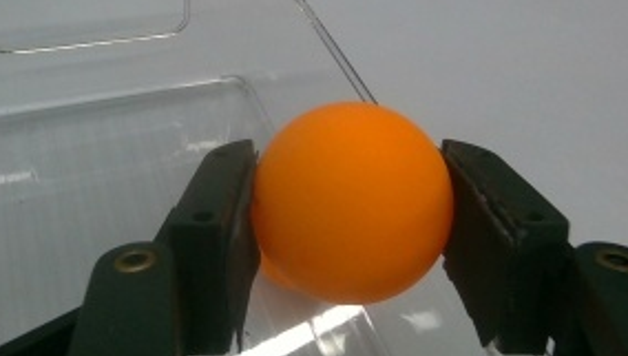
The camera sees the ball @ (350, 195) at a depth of 3 in.
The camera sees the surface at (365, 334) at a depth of 8 in.
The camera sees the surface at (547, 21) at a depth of 15 in.
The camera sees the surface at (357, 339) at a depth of 8 in.
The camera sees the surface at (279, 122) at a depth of 10 in.
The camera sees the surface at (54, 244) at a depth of 8 in.
